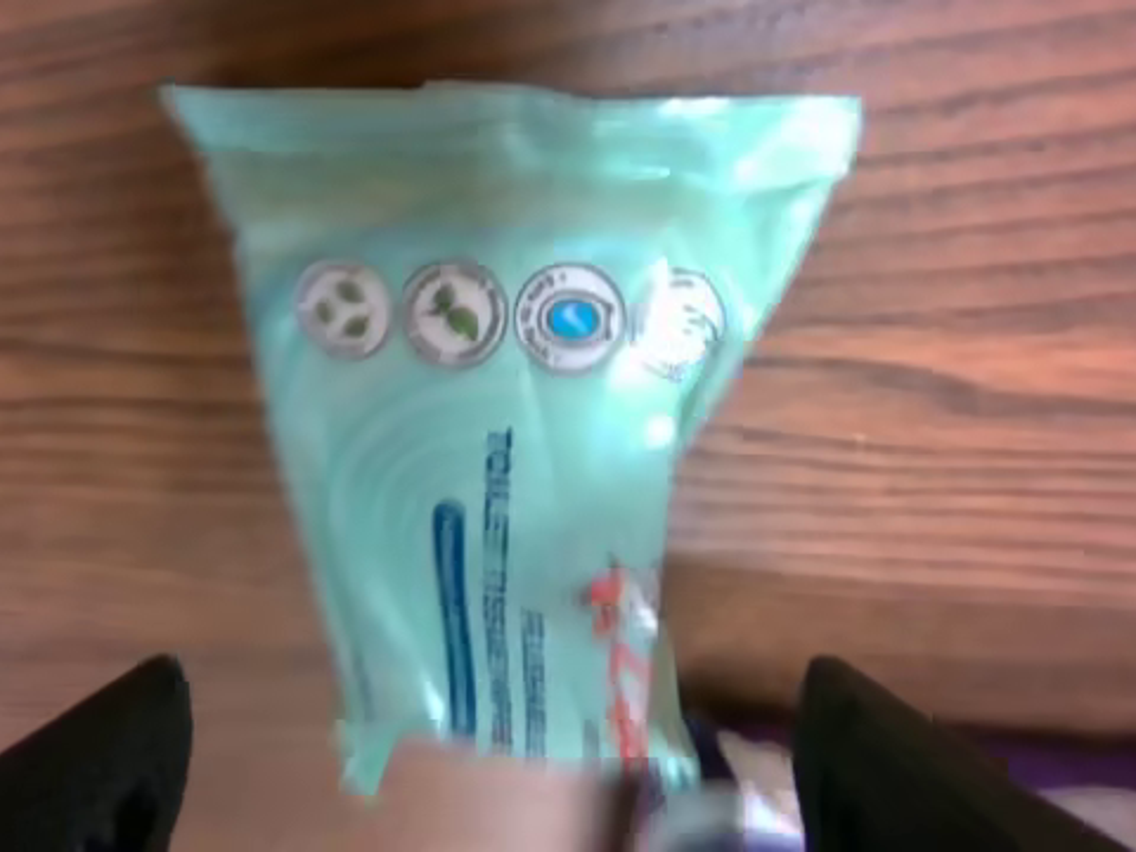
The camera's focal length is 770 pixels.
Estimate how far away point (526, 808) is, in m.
0.20
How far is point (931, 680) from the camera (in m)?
0.17
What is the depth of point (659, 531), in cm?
11.5
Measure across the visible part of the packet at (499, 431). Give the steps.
Actual size ≈ 10.6 cm
Edge pixels: (488, 753), (512, 86)
Size in pixels = √((512 - 488)² + (753 - 86)²) = 667 px
